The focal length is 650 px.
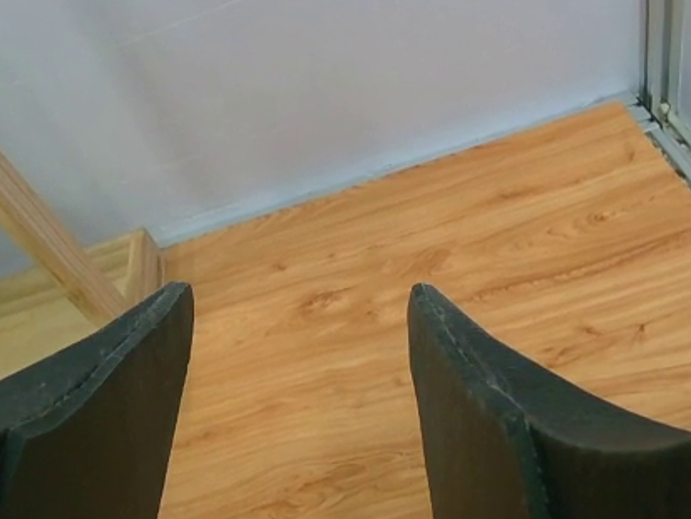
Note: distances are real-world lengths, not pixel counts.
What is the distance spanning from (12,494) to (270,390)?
534 millimetres

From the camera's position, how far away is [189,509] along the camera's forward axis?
1.766ft

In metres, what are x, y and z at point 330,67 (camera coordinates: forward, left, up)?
(0.656, 0.015, 0.197)

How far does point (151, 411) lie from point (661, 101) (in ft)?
2.41

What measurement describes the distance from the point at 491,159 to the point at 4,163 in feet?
1.55

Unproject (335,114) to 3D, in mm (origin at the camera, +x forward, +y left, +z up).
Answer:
(697, 11, 157)

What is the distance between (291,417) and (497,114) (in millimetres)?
402

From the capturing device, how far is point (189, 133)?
690mm

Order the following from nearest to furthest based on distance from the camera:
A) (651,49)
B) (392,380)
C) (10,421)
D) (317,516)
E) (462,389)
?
(10,421)
(462,389)
(317,516)
(392,380)
(651,49)

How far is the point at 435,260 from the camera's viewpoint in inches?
24.91

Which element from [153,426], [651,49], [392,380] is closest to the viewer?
[153,426]

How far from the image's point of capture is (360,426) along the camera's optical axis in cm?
54.4

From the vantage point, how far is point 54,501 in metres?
0.08

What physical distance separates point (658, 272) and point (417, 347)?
48.3 cm

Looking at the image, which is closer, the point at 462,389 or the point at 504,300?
the point at 462,389

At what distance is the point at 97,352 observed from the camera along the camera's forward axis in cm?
10.2

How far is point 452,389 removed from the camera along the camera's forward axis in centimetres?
10.4

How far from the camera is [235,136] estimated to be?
27.56 inches

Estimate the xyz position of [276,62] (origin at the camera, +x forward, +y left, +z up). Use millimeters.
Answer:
(645, 69, 199)

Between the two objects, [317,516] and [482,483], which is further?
[317,516]

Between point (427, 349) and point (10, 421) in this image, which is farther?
point (427, 349)

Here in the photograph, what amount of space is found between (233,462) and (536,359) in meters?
0.27

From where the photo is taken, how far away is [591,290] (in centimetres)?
56.3
